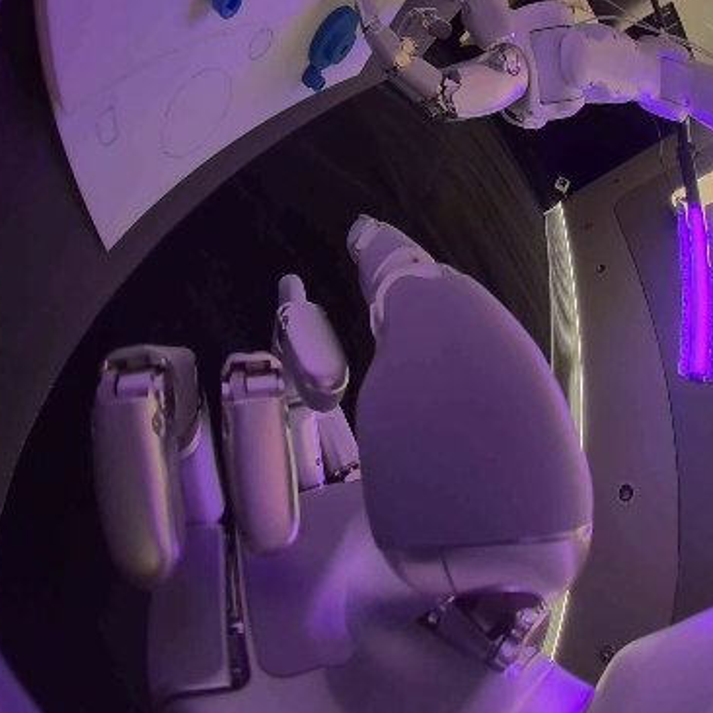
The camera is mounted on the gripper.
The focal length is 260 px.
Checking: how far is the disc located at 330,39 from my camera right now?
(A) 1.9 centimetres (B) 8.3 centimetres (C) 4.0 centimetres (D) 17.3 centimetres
D
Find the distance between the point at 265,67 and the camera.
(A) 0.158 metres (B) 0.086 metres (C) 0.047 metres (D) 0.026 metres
A
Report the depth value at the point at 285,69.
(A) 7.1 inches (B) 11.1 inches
A
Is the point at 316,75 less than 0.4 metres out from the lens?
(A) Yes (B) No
A
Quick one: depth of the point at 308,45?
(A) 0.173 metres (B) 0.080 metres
A
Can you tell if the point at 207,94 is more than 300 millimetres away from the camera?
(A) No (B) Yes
A
